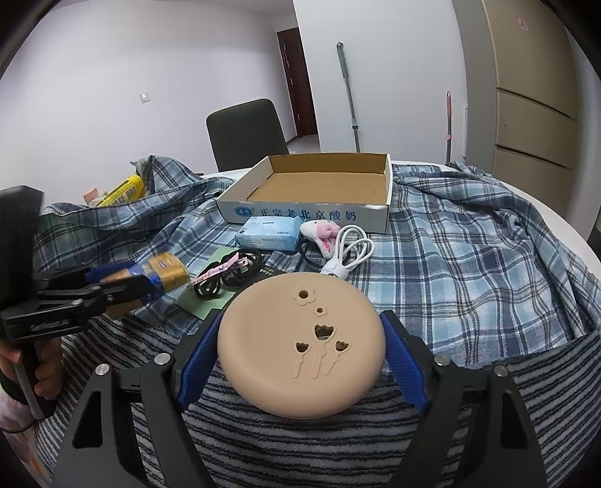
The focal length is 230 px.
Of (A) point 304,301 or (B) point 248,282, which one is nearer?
(A) point 304,301

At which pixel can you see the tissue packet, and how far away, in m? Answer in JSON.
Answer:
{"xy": [268, 235], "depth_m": 0.257}

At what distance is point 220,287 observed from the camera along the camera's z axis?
220mm

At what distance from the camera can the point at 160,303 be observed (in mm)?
227

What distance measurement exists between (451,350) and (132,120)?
82.30 inches

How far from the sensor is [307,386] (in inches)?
3.05

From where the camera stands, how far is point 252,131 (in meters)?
1.004

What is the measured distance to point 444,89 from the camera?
0.870m

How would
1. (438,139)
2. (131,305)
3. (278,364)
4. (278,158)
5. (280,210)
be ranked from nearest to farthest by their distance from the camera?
(278,364), (131,305), (280,210), (278,158), (438,139)

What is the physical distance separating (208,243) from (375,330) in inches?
10.98

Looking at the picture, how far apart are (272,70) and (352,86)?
2.767 meters

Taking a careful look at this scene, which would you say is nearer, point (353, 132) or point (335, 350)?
point (335, 350)

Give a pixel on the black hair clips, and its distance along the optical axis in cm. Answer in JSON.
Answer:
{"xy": [228, 274], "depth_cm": 20.9}

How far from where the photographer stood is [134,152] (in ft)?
4.371

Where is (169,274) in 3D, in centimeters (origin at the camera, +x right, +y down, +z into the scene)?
(-11.6, 2.1, 18.3)

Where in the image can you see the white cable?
(349,255)

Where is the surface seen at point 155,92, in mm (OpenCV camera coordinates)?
(-1221, -1345, 1324)

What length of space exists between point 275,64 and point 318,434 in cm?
431.5

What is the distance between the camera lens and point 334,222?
267 mm

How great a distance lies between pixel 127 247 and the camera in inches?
12.45

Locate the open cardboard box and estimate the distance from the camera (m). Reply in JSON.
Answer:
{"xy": [319, 214], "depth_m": 0.276}

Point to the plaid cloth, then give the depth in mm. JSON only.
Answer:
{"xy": [469, 255], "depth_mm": 208}

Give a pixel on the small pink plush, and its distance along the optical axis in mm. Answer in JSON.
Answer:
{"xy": [322, 235], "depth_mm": 243}
